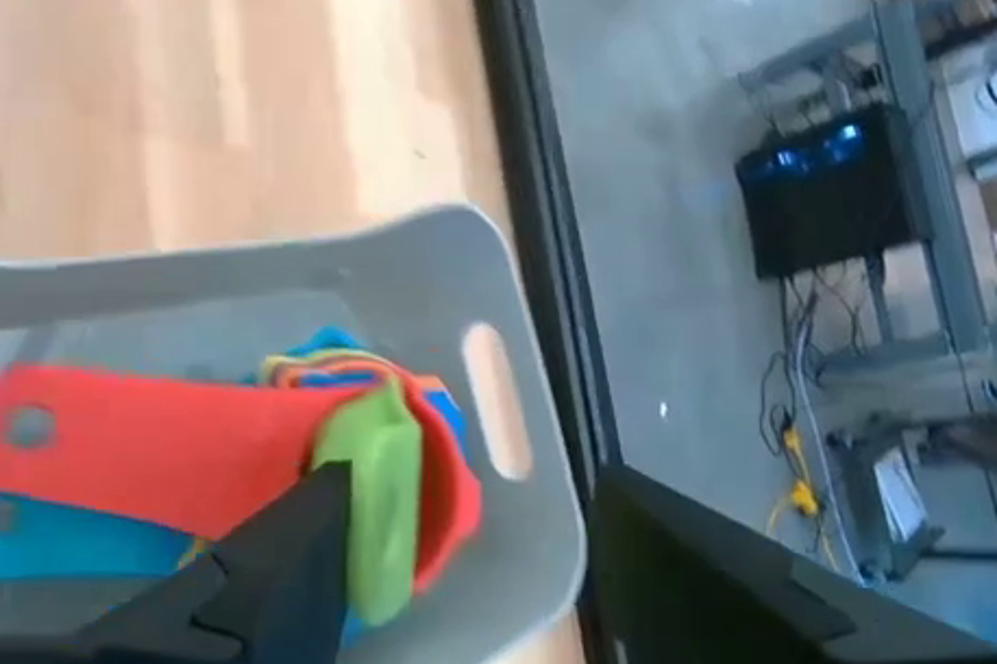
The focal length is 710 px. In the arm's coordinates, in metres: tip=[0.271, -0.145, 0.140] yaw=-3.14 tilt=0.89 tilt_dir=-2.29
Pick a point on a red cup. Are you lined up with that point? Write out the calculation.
Red cup: pixel (177, 445)
Where the gripper would land if lowered vertically: (131, 518)
Error right in the image ~ -0.012 m, ignoring height (the point only appears right of the landing spot because of the viewpoint)
Error up in the image ~ 0.015 m
Image right, in the arm's axes = (cos(yaw), sin(yaw)) = (cos(-3.14), sin(-3.14)) = (-1.000, -0.002)
Image up, in the arm's axes = (-sin(yaw), cos(yaw)) = (0.002, -1.000)
Move = error right * image right + error up * image up = -0.012 * (-1.000, -0.002) + 0.015 * (0.002, -1.000) = (0.012, -0.015) m
Goal = tip + move = (0.271, -0.145) + (0.012, -0.015) = (0.283, -0.160) m
Length of the move = sqrt(0.012**2 + (-0.015)**2) = 0.019 m
Lined up (within 0.02 m)? 0.019 < 0.02, so yes
